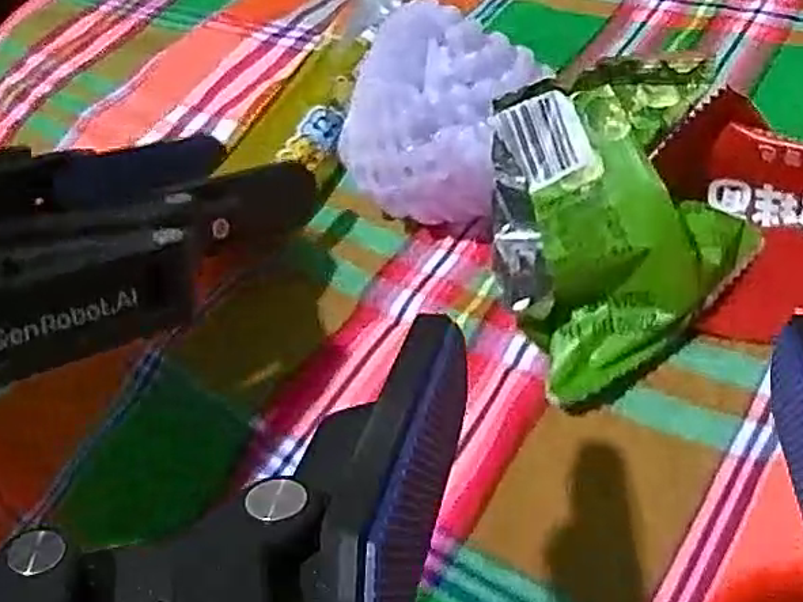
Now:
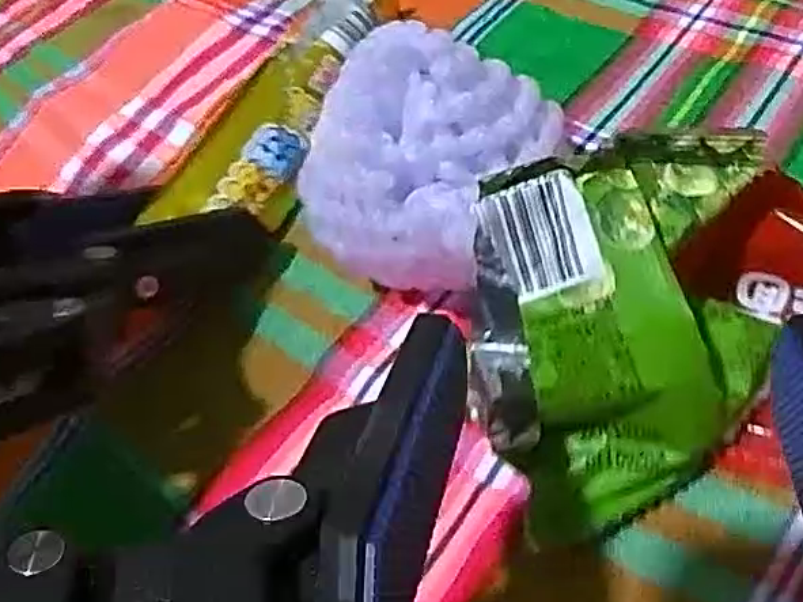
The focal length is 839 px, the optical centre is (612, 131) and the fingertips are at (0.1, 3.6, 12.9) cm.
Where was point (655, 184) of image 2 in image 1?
[630, 99]
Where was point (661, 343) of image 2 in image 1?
[643, 210]
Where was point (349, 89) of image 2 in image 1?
[379, 54]
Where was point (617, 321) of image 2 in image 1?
[607, 197]
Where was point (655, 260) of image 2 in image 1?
[633, 148]
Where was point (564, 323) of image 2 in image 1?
[566, 203]
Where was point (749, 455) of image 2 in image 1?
[728, 323]
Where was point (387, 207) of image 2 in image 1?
[418, 140]
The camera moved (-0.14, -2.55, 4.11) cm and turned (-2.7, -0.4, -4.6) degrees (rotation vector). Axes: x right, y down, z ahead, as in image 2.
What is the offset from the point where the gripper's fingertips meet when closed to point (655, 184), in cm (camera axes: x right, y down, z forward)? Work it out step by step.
Match in image 1: (630, 99)
Lens distortion: small
Corrected for the turn = (630, 99) rotated by (2.7, 0.4, 4.6) degrees = (640, 61)
Parallax in y = 61 - 184 = -123 px
Pixels from centre = 61 - 131 = -70 px
Depth = (focal length * move down - pixels from centre * move ahead) / parallax = (839 * (-2.55) - (-70) * 4.11) / (-123) = (-2139.45 - (-287.7)) / (-123) = -1851.75 / (-123) = 15.1 cm
Right of the camera = (x - centre x) * depth / focal length = (655 - 612) * 15.1 / 839 = 0.8 cm
Down from the camera = (y - centre y) * depth / focal length = (184 - 131) * 15.1 / 839 = 1.0 cm
From the fingertips = (right, down, depth) - fingertips = (0.8, 1.0, 15.1) - (0.1, 3.6, 12.9) = (0.7, -2.6, 2.2) cm
If I closed now, would that point be between the fingertips? no
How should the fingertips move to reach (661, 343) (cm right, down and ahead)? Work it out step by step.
Match in image 1: (643, 210)
Lens distortion: small
Corrected for the turn = (643, 210) rotated by (2.7, 0.4, 4.6) degrees = (644, 173)
Parallax in y = 173 - 343 = -170 px
Pixels from centre = 173 - 131 = 42 px
Depth = (focal length * move down - pixels from centre * move ahead) / parallax = (839 * (-2.55) - 42 * 4.11) / (-170) = (-2139.45 - 172.62) / (-170) = -2312.07 / (-170) = 13.6 cm
Right of the camera = (x - centre x) * depth / focal length = (661 - 612) * 13.6 / 839 = 0.8 cm
Down from the camera = (y - centre y) * depth / focal length = (343 - 131) * 13.6 / 839 = 3.4 cm
From the fingertips = (right, down, depth) - fingertips = (0.8, 3.4, 13.6) - (0.1, 3.6, 12.9) = (0.7, -0.2, 0.7) cm
If I closed now, would that point be between the fingertips? maybe
